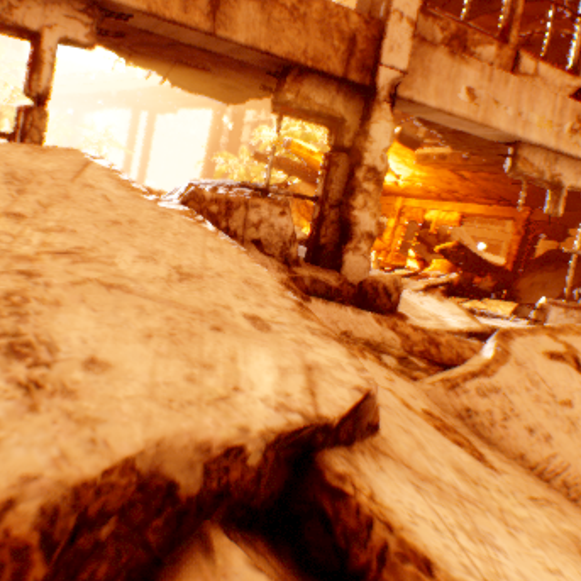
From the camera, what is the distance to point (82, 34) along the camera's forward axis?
156 inches

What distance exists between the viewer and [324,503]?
1995 mm

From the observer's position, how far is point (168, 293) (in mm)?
2354

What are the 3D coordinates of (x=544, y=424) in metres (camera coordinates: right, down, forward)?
(1.76, 0.90, 4.09)

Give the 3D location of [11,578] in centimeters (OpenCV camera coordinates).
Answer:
(-63, 64, 126)

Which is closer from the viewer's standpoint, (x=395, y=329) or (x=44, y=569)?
(x=44, y=569)

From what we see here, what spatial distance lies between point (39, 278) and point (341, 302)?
11.5 ft

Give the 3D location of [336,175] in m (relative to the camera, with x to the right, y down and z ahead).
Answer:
(0.45, -1.20, 5.46)

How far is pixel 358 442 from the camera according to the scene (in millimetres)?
2381

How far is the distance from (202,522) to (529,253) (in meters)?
15.0

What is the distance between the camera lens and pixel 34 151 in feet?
11.0

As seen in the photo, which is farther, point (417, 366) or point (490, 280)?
point (490, 280)

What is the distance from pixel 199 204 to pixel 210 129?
63.5 metres

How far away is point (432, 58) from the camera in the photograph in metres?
5.65

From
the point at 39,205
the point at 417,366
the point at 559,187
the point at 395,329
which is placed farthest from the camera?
the point at 559,187

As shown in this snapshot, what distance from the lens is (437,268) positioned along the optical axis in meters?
14.3

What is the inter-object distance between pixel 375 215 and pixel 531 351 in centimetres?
193

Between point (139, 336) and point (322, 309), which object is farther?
point (322, 309)

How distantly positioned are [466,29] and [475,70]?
1.56ft

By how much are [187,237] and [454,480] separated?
5.94 feet

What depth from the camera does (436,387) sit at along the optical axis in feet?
13.4

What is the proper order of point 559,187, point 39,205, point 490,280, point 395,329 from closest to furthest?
point 39,205 → point 395,329 → point 559,187 → point 490,280

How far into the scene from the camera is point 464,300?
1141 cm
